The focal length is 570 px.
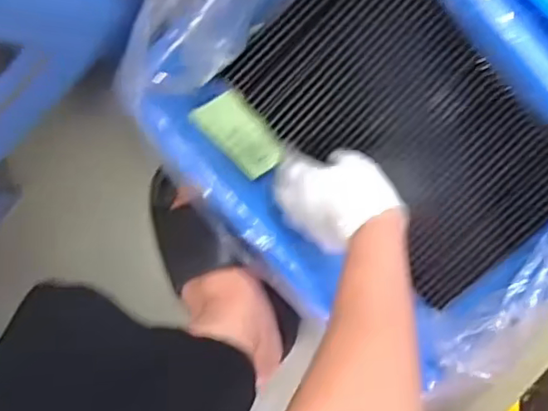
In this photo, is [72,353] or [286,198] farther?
[286,198]

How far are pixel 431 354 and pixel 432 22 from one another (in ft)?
1.087

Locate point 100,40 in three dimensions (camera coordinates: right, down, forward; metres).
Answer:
(-0.160, -0.160, 0.581)

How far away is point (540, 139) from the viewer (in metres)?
0.546

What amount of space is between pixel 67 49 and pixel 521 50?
41.1cm

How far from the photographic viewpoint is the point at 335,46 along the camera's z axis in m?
0.588

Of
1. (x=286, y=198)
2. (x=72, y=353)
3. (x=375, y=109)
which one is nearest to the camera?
(x=72, y=353)

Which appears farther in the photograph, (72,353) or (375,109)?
(375,109)

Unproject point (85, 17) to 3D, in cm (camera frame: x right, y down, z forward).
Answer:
(-16.9, -17.8, 57.0)

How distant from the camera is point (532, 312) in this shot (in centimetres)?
47.0

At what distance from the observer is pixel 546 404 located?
60.7cm

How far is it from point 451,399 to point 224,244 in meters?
0.323

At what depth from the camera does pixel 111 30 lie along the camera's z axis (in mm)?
590

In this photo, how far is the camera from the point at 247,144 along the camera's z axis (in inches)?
23.57

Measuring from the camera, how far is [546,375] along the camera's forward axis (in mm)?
605

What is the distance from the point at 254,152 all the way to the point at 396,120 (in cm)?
15.2

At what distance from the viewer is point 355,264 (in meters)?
0.421

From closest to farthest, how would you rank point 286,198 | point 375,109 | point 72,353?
1. point 72,353
2. point 286,198
3. point 375,109

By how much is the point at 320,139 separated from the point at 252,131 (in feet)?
0.234

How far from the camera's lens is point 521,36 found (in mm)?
454

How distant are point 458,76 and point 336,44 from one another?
13.2cm

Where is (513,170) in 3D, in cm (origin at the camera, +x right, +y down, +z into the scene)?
(25.5, -3.7, 56.1)
